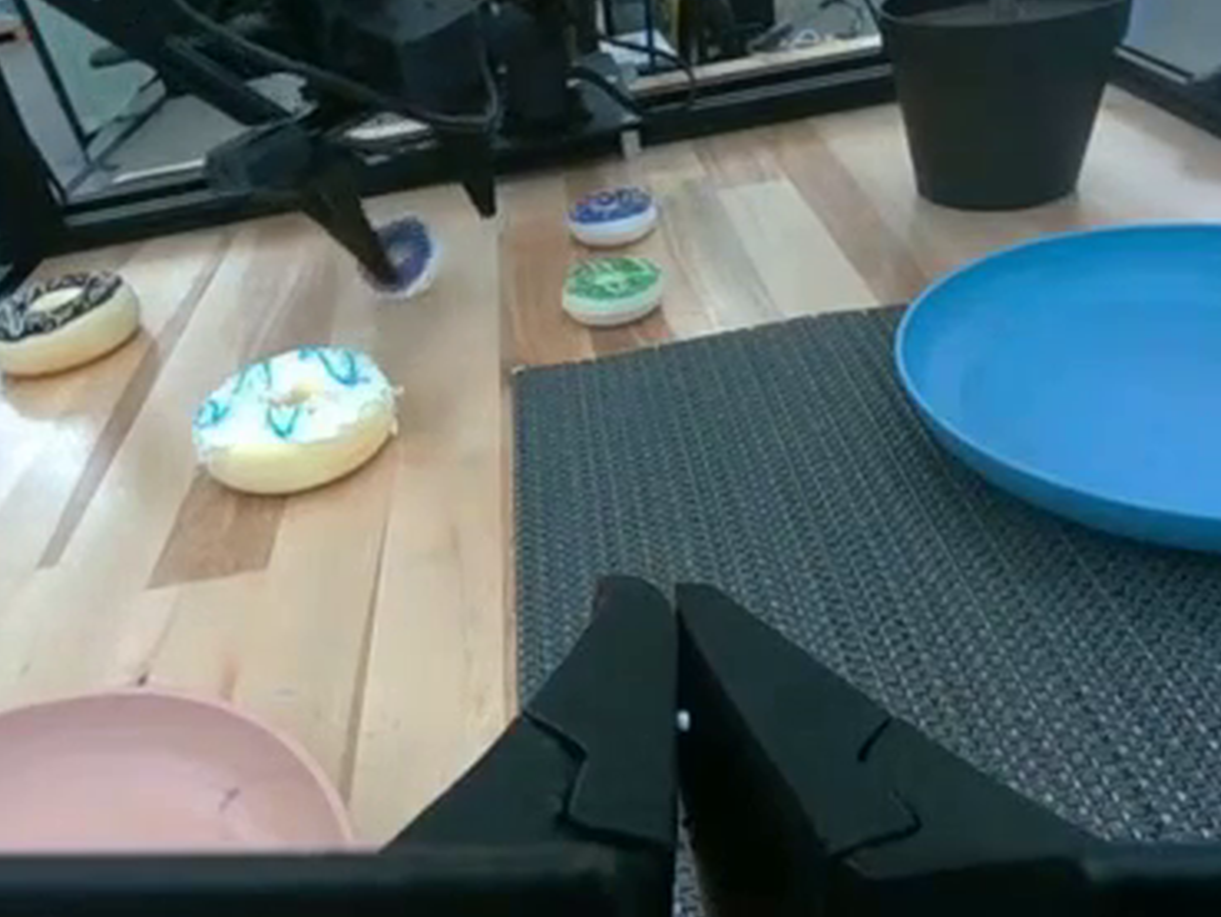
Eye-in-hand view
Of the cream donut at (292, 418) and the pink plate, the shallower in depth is the pink plate.
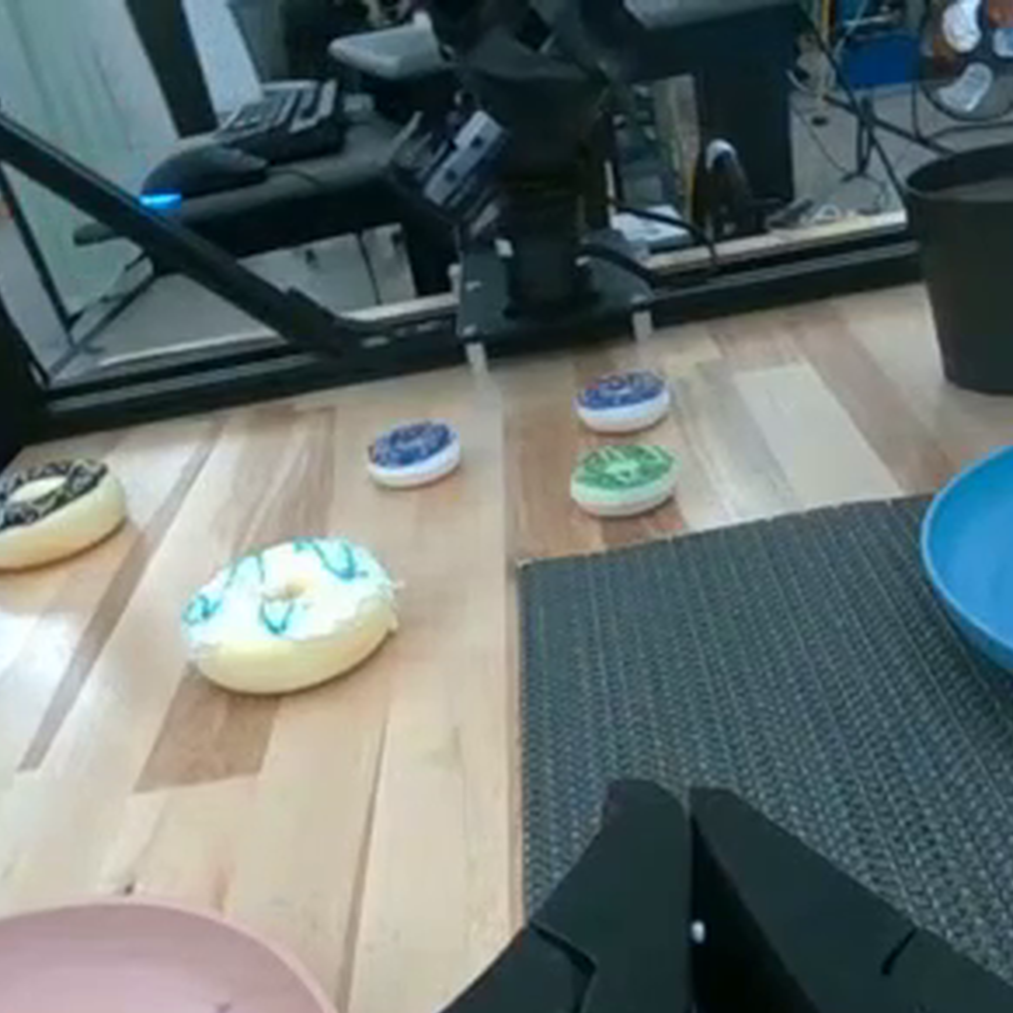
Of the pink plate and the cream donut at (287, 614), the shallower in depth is the pink plate.
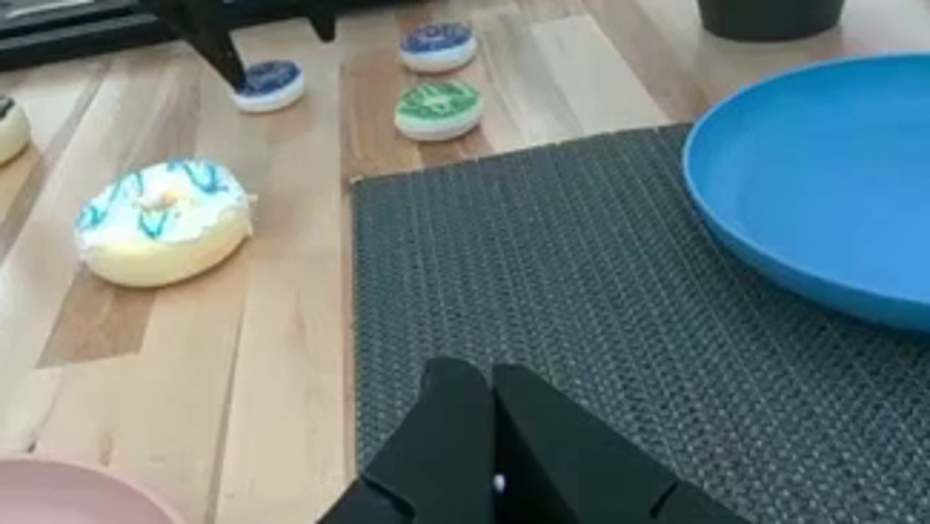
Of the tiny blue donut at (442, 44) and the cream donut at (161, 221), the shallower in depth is the cream donut.
